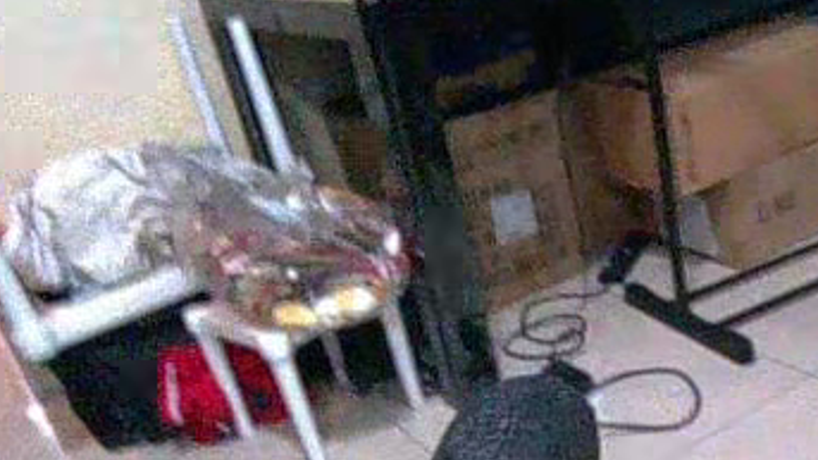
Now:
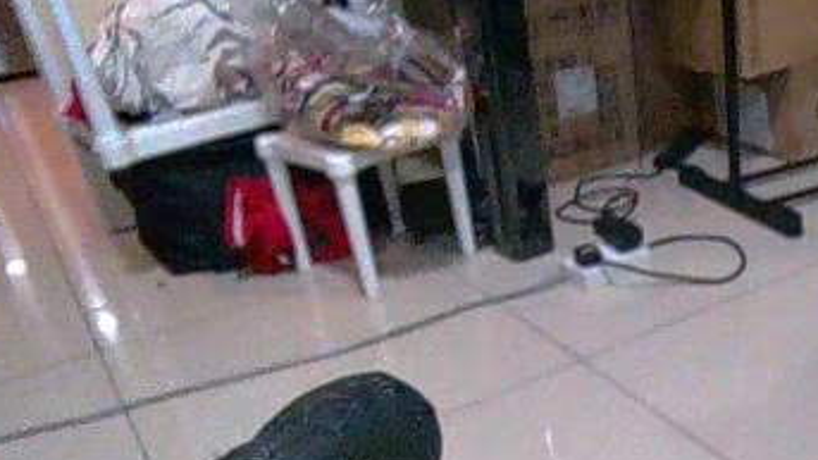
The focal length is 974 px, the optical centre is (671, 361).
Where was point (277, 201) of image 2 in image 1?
[212, 371]
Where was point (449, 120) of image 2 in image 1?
[384, 290]
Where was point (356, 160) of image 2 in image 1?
[292, 339]
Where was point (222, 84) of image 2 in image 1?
[146, 250]
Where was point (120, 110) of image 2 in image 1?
[40, 291]
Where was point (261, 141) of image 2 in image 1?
[190, 316]
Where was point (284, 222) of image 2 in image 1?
[222, 392]
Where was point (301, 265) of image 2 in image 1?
[243, 432]
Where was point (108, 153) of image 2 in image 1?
[29, 346]
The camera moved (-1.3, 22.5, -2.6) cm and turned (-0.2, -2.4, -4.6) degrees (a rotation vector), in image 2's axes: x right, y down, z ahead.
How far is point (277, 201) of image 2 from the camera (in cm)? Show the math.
In image 1: (212, 371)
Lens distortion: small
Without the rotation = (212, 371) rotated by (0.2, 2.4, 4.6) degrees = (262, 333)
Shift in y = 333 - 201 = 132 px
Pixels from centre = 333 - 361 = -28 px
Depth = (focal length * move down - pixels from centre * move ahead) / shift = (974 * 22.5 - (-28) * (-2.6)) / 132 = (21915 - 72.8) / 132 = 21842.2 / 132 = 165.5 cm
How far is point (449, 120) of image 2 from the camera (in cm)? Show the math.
In image 1: (384, 290)
Lens distortion: small
Without the rotation = (384, 290) rotated by (0.2, 2.4, 4.6) degrees = (434, 266)
Shift in y = 266 - 120 = 146 px
Pixels from centre = 266 - 361 = -95 px
Depth = (focal length * move down - pixels from centre * move ahead) / shift = (974 * 22.5 - (-95) * (-2.6)) / 146 = (21915 - 247) / 146 = 21668 / 146 = 148.4 cm
